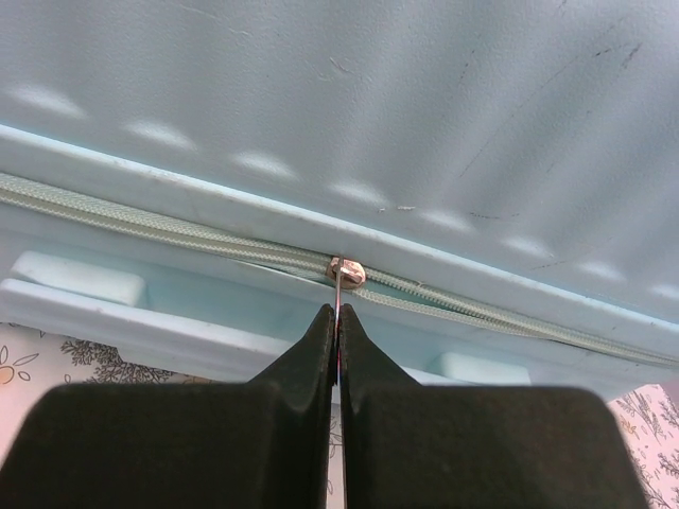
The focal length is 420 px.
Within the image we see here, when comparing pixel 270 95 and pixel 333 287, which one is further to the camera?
pixel 333 287

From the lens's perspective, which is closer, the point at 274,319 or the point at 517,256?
the point at 517,256

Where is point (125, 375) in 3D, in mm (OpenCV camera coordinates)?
(-117, 64, 226)

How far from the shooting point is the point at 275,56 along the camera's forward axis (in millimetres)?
114

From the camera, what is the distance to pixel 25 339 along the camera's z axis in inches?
8.71

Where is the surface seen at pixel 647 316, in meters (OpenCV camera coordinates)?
(0.125, 0.023, 0.167)

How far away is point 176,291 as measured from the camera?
0.568 ft

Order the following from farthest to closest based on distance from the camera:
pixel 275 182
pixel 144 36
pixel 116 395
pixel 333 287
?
pixel 333 287 > pixel 275 182 > pixel 144 36 > pixel 116 395

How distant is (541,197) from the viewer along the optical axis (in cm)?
13.6

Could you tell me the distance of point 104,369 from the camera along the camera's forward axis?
0.736ft

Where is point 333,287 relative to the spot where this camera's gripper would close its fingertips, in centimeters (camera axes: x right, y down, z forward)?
(-0.1, -0.8, 0.9)

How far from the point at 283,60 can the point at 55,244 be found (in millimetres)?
116

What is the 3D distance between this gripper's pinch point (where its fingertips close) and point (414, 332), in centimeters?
4.5

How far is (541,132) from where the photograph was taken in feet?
0.403

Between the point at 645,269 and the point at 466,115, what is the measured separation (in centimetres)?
9.5

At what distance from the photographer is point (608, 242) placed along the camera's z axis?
0.480 ft

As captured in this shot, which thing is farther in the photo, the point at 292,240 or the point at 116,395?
the point at 292,240

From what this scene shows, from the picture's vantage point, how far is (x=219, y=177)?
13.7cm

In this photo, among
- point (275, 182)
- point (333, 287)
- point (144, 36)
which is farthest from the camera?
point (333, 287)

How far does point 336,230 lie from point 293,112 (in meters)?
0.041

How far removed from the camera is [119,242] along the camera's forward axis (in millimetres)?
158

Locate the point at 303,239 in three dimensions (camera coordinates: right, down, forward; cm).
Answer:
(-1.3, -0.7, 14.7)

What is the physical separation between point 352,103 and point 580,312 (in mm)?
122

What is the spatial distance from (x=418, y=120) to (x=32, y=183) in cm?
13.1

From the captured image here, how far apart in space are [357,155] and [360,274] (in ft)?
0.142

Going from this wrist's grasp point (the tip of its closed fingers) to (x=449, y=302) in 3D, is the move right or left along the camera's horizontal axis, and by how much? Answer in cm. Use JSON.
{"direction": "right", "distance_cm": 4.4}

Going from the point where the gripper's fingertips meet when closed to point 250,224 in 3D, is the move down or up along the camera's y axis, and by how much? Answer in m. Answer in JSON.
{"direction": "up", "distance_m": 0.031}
